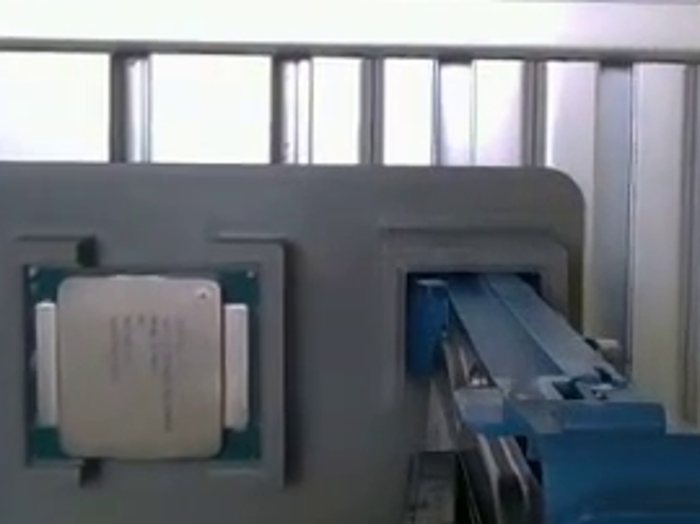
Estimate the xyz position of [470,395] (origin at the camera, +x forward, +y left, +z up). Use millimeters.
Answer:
(161, -19, -21)

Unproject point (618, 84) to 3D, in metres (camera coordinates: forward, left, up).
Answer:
(0.256, -0.069, 0.045)

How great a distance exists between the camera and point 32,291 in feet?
0.82

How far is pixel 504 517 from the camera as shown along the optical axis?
128 mm

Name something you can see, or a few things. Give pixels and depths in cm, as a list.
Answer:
- disk (626, 514): 10.9 cm

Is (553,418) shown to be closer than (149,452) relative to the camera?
Yes

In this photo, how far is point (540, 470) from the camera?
0.399ft

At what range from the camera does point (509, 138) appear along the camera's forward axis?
10.12 inches

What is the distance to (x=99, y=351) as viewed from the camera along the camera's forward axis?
0.805ft

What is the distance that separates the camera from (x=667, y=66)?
10.00 inches

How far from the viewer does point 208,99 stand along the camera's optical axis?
0.26 metres

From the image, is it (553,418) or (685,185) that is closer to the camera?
(553,418)

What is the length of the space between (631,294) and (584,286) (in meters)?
0.01

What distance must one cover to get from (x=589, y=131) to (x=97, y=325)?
0.13 m

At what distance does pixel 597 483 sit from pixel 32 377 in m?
0.17

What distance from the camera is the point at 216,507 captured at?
25.3 centimetres

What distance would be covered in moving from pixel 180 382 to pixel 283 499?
3.7 centimetres
